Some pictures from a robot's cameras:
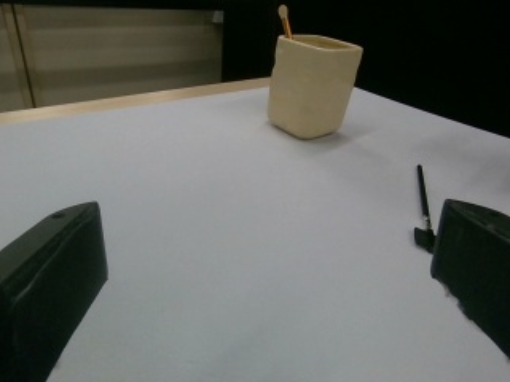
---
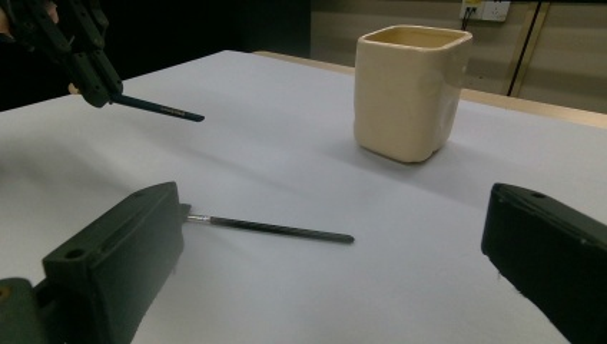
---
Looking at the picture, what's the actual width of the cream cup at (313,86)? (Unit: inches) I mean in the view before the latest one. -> roughly 3.9 inches
